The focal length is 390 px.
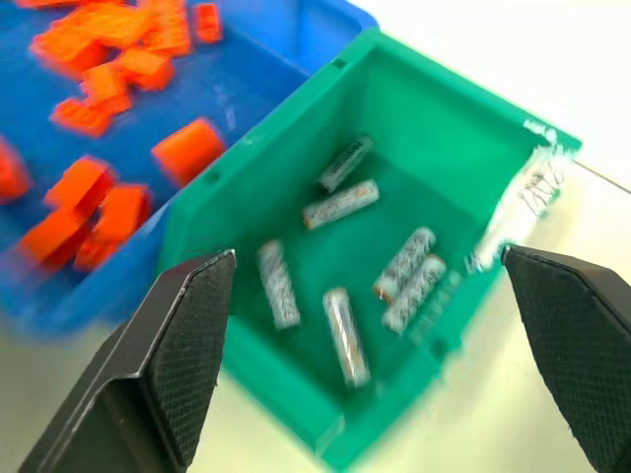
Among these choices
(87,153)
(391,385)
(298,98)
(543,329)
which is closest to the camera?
(543,329)

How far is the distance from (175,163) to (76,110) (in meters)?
0.09

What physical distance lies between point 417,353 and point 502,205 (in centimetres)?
8.3

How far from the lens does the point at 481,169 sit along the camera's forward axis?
217 mm

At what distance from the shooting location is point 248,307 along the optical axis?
0.699 ft

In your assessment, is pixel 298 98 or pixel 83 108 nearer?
pixel 298 98

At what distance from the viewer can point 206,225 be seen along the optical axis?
0.552ft

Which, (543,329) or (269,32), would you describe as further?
(269,32)

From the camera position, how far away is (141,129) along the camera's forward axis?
0.26m

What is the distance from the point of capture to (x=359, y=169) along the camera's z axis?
0.26 metres

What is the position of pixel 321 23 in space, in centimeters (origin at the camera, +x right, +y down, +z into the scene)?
(0.7, -13.4, 24.3)

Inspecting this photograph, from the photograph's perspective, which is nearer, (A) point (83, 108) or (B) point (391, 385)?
(B) point (391, 385)

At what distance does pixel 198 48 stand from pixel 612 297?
11.94 inches

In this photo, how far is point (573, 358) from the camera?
0.238ft

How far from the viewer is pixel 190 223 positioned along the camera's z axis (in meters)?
0.16

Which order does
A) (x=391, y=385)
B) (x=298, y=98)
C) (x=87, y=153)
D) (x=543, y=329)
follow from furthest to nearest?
(x=87, y=153) > (x=298, y=98) > (x=391, y=385) > (x=543, y=329)

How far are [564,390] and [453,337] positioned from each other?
6.9 centimetres

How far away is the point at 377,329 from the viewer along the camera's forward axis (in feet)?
0.70

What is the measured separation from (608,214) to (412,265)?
5.53 inches

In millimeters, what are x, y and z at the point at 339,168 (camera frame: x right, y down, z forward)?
(18, -43, 244)

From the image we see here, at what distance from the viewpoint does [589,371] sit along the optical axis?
0.07 m

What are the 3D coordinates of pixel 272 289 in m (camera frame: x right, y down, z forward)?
(-0.021, 0.029, 0.212)
